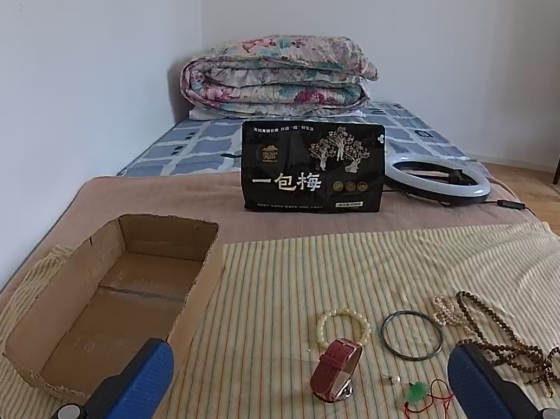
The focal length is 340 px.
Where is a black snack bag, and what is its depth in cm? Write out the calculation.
Pixel: (312, 167)
Opposite edges: (240, 164), (385, 169)
Apparent span = sqrt((385 - 240)^2 + (169 - 164)^2) = 145 px
Real span ≈ 23.8 cm
Distance from the camera = focal length * real span / apparent span = 340 * 23.8 / 145 = 55.8 cm
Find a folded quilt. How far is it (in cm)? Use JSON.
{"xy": [276, 75], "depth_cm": 112.8}
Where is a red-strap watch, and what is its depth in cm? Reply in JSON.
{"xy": [335, 378], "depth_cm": 25.2}
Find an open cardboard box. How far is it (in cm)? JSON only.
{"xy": [122, 297], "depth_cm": 36.3}
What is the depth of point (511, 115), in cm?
166.0
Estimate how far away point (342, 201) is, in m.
0.555
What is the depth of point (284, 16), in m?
1.361
